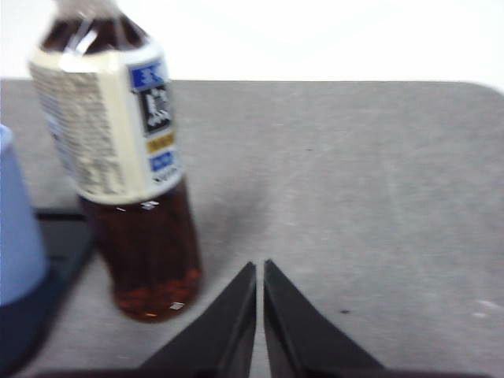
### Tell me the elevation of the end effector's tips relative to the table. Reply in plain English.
The drop is 12 cm.

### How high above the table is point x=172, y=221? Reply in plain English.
Its height is 7 cm.

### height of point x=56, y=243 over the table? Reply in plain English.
It's 0 cm up.

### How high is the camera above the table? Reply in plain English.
The camera is at 21 cm.

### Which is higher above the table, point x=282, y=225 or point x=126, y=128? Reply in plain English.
It's point x=126, y=128.

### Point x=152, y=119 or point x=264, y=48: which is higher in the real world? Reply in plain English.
It's point x=152, y=119.

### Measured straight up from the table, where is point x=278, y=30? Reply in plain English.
It's 9 cm up.

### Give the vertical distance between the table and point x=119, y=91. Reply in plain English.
Its height is 15 cm.

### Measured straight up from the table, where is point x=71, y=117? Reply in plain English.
It's 14 cm up.

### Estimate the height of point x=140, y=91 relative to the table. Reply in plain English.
Its height is 15 cm.

